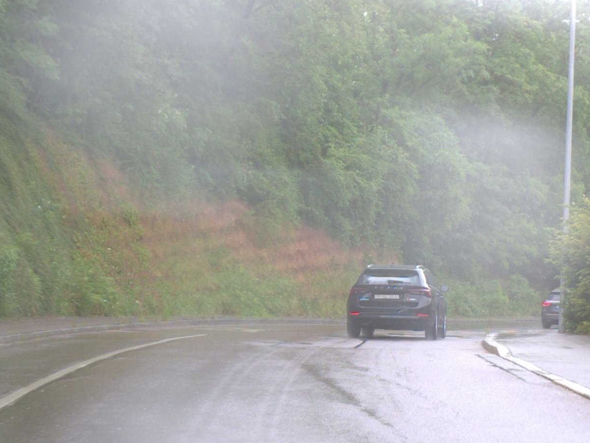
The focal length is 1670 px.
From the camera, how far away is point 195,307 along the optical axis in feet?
143

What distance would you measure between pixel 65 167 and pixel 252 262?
13.0 meters

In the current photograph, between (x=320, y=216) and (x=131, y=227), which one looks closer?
(x=131, y=227)

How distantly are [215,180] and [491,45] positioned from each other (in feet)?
76.0

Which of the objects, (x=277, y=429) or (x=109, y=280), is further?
(x=109, y=280)

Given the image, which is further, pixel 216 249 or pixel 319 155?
pixel 319 155

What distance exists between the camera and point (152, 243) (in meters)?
43.4

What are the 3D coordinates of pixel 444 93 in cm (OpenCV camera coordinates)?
(653, -555, 7290)

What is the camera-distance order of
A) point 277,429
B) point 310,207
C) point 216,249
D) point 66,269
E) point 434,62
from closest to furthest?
1. point 277,429
2. point 66,269
3. point 216,249
4. point 310,207
5. point 434,62

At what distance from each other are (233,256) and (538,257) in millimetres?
32527

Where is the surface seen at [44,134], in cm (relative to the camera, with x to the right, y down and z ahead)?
(-568, -195, 3792)

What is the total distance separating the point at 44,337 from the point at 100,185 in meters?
16.2

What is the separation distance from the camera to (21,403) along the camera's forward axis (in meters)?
13.9

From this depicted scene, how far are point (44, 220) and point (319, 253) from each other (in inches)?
995

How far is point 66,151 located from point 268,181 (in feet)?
54.0

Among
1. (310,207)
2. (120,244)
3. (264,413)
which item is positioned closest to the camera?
(264,413)

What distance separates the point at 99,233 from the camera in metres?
38.9

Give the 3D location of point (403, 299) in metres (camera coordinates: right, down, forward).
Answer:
(2.04, 1.46, 31.46)

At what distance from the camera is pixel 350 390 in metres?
16.0

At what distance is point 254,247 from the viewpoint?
53.1m

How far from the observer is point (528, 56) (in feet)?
260

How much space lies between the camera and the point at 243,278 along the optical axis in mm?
49495

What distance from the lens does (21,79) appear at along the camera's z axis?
119 ft
